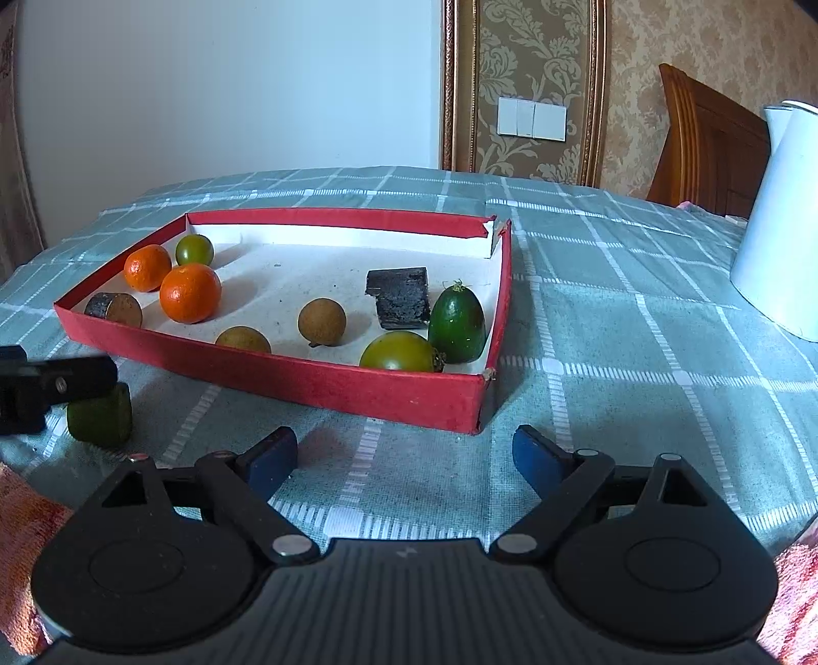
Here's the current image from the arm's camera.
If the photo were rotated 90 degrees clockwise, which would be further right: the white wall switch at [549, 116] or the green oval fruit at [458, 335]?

the white wall switch

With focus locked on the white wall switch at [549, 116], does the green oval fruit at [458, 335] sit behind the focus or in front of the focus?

in front of the focus

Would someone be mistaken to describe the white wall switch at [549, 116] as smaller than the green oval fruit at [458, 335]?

yes

